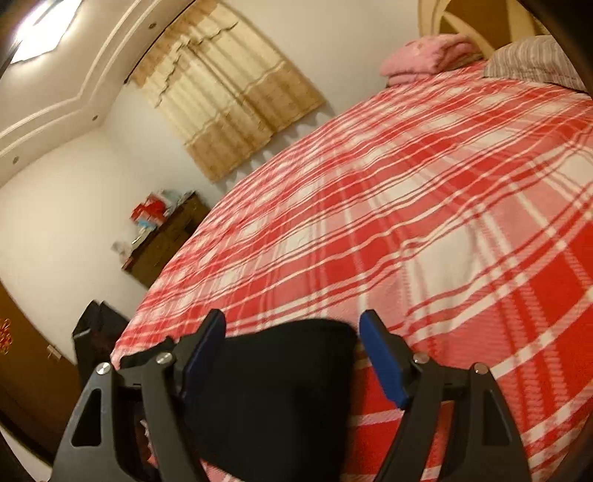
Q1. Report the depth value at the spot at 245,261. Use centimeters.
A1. 37.9

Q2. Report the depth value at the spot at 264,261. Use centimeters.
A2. 33.0

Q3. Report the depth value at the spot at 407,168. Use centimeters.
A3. 25.8

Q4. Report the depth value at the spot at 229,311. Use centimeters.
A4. 29.3

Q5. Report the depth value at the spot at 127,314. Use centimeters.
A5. 171.2

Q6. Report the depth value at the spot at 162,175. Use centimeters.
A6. 237.5

